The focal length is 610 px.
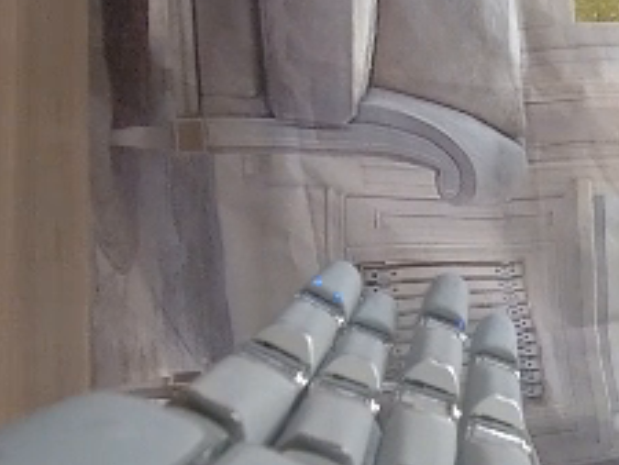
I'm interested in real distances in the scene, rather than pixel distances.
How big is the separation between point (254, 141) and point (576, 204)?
32.2cm

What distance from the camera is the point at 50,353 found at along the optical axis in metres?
0.41

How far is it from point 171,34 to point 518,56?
1.073ft

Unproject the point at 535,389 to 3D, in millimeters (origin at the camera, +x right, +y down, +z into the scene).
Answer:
(226, 145, 578)

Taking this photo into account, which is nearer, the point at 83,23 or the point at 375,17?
the point at 83,23

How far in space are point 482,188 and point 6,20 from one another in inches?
15.77

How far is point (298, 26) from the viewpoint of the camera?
1.947ft

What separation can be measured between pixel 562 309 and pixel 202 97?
1.258 feet

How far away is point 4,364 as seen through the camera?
13.25 inches

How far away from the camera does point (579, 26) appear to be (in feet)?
2.10

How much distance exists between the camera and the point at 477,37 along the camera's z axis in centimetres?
64.3

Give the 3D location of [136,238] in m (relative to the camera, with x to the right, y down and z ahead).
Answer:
(-0.129, 0.009, 0.563)

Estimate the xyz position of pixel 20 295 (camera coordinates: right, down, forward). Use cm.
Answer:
(-13.9, 3.4, 37.0)

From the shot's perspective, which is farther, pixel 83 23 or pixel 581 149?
pixel 581 149

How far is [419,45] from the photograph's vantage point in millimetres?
631

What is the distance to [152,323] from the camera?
546 millimetres

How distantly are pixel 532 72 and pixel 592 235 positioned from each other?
0.559 feet

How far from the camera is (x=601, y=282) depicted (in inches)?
23.87

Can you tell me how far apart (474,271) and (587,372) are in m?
0.16

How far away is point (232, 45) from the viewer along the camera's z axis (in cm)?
58.5
